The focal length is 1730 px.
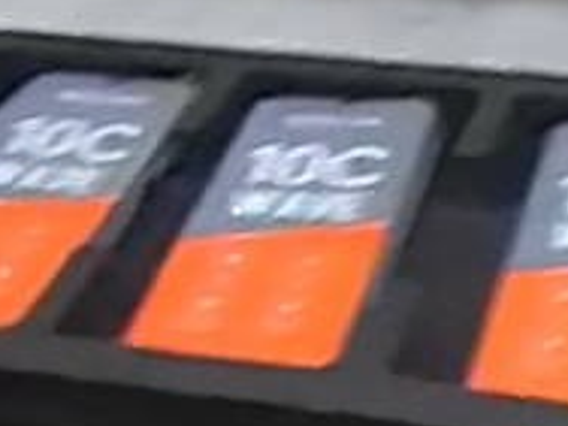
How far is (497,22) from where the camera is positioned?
80.1cm

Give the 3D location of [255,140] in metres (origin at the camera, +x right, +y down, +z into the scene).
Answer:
(-0.011, -0.028, 0.682)

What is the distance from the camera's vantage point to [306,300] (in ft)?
1.938

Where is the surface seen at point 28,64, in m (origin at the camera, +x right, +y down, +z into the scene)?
(-0.106, -0.062, 0.749)

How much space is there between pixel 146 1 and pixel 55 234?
24.6cm

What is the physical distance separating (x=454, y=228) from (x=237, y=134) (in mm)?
105

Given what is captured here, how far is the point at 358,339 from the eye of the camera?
22.13 inches

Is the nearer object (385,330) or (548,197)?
(385,330)

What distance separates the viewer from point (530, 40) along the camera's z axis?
788mm

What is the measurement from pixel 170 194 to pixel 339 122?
0.250 feet

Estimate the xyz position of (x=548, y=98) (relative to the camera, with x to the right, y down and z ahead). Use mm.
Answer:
(104, -46, 681)

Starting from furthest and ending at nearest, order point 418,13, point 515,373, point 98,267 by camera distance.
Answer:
point 418,13, point 98,267, point 515,373

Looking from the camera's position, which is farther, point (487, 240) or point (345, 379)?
point (487, 240)

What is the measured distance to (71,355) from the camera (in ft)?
1.857

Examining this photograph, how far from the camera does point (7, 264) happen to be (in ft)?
2.078

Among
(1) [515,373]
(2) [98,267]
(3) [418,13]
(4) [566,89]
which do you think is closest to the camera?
(1) [515,373]

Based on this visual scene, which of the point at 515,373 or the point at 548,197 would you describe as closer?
the point at 515,373

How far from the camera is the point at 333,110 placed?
696mm

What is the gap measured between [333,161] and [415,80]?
6.3 centimetres

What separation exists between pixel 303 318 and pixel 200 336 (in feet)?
0.113

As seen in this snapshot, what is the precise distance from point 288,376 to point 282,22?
1.003 ft

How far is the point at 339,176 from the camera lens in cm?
65.5

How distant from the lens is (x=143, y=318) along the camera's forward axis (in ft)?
1.923
